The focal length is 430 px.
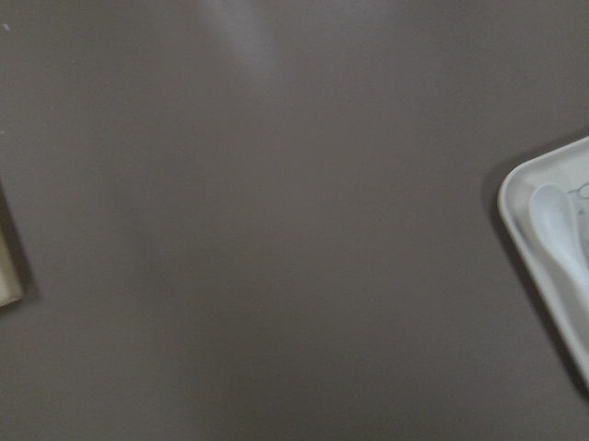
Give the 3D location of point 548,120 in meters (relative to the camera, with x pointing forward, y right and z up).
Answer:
(0.357, 0.213, 0.086)

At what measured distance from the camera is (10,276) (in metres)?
0.344

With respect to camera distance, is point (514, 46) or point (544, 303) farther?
point (514, 46)

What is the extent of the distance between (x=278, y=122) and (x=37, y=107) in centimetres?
20.3

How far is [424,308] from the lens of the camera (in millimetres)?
341

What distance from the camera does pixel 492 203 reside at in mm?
349

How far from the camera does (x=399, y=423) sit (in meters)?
0.332

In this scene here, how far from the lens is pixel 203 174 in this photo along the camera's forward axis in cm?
35.4

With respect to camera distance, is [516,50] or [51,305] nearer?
[51,305]

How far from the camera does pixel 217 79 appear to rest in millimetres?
362

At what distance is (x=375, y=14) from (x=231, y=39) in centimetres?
12.5

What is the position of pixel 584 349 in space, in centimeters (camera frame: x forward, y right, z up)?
(32.6, 22.2, -9.7)

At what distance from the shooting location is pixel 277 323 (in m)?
0.341

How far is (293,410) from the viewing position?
334 mm

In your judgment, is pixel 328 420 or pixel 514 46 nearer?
pixel 328 420

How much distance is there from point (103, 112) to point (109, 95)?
16 mm

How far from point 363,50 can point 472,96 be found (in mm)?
100

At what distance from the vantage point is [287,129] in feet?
1.174

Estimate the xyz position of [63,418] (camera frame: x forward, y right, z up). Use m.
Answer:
(0.333, -0.181, -0.153)

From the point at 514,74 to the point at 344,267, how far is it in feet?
0.718

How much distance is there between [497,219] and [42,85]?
39.4 cm
